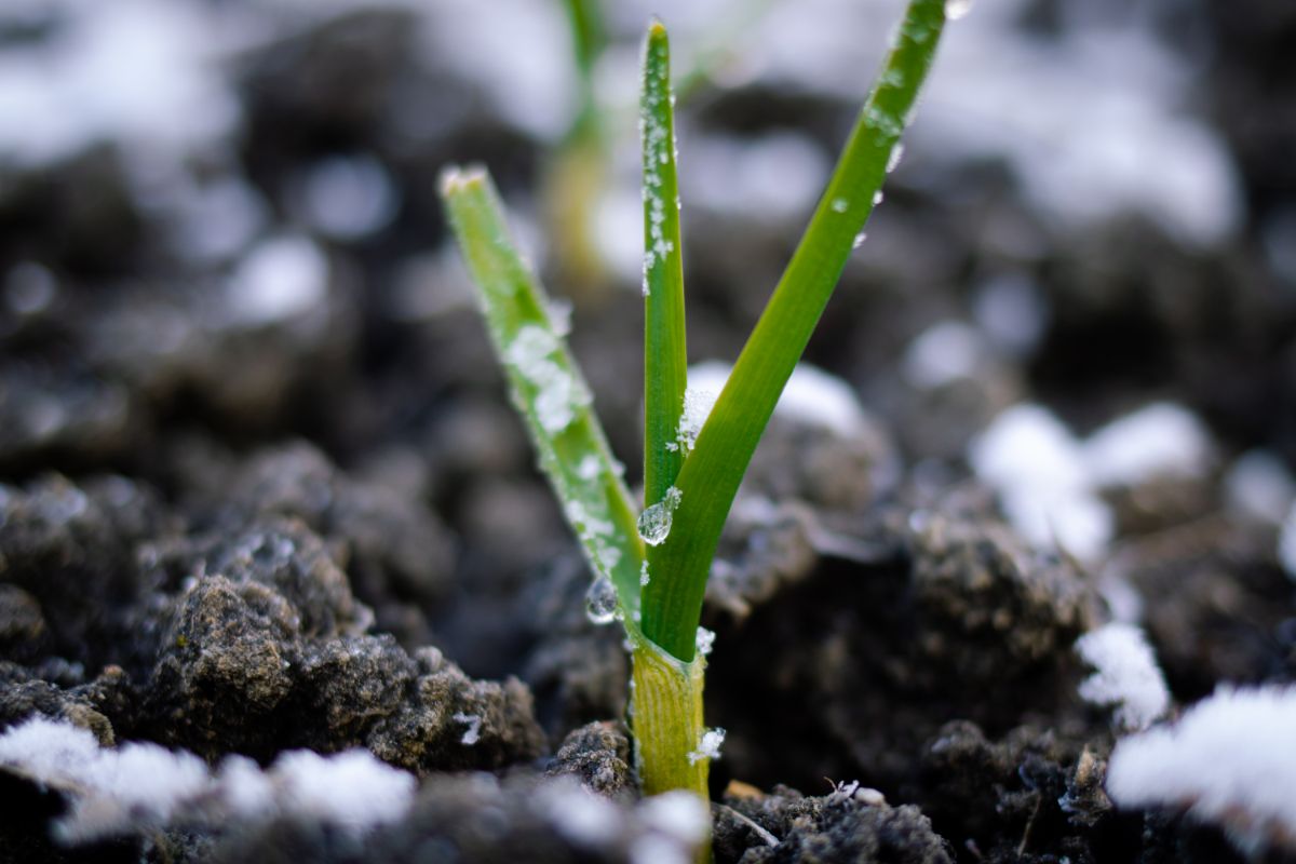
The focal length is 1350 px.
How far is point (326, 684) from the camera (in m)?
0.136
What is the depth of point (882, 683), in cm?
16.1
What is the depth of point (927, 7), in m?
0.116
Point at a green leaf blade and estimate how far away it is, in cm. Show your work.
Position in the image: (662, 273)
Endpoints: (650, 553), (659, 21)
Span in the image = √((659 - 650)² + (553 - 21)²) = 532 px
Physical span ≈ 5.0 cm
Distance = focal length · physical span / span in the image = 1350 · 5.0 / 532 = 12.7 cm
